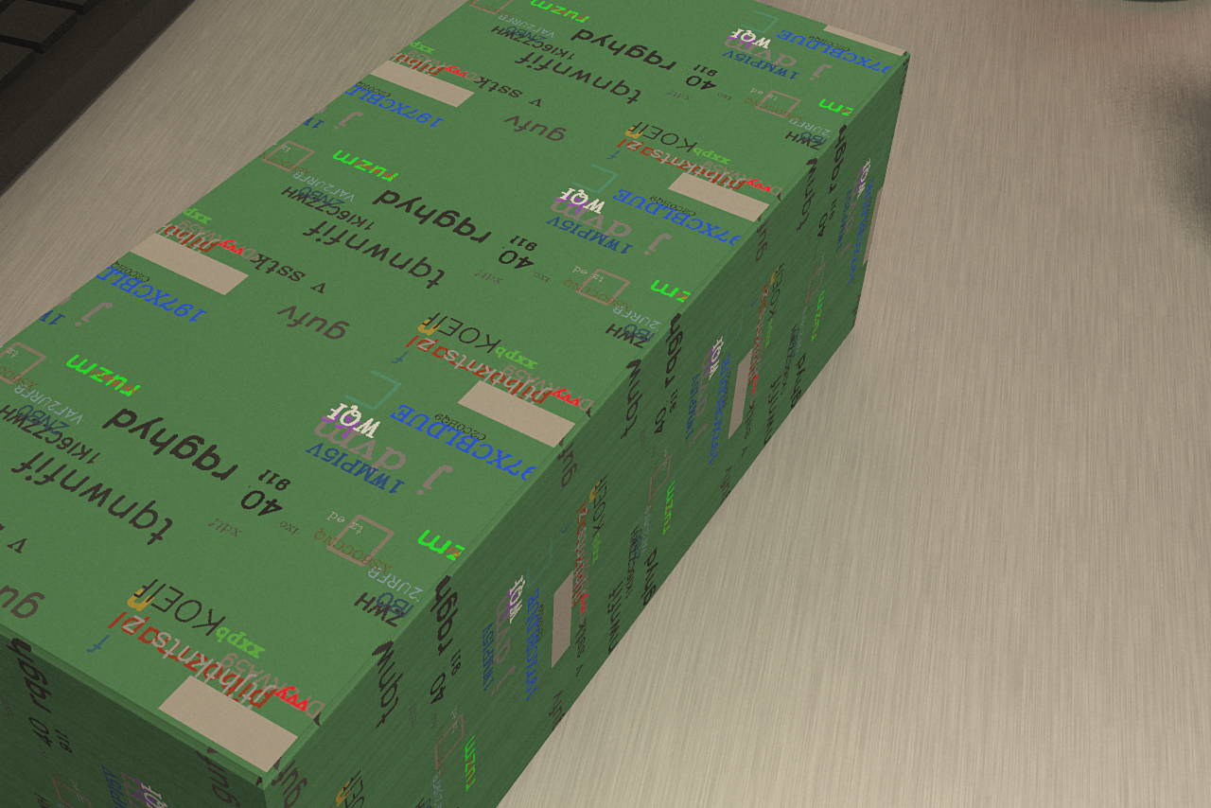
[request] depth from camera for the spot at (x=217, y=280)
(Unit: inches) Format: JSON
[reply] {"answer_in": 9.2}
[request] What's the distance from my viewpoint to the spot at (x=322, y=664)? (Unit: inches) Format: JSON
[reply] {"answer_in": 7.3}
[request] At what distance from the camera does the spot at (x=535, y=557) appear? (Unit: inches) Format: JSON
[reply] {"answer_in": 8.7}
